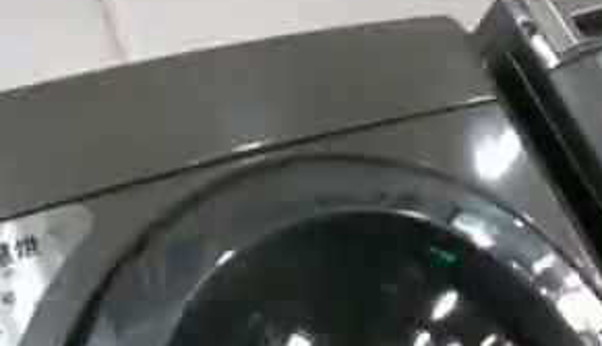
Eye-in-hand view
(1) Please determine how far apart the surface at (x=377, y=324) and the surface at (x=207, y=334) are. Give it in cm. Leave out the unit.
Solution: 16.6
(2) Depth of the surface at (x=265, y=121) from the viewer, in cm? Leave out the unit.
Solution: 73.6
(3) How far away does the surface at (x=228, y=146) sit from the point where this was shot, in cm? Leave out the unit.
Solution: 70.8
(4) Distance between the surface at (x=83, y=278) and the surface at (x=518, y=102) please
Give it in cm. Leave out the unit.
Solution: 62.9
(5) From where this photo was taken, how far away is the surface at (x=207, y=334), in cm? Leave out the unit.
Solution: 59.2
(6) Okay, how far behind the surface at (x=518, y=102) does the surface at (x=79, y=9) sit, in cm? Leave out the unit.
Solution: 96.1
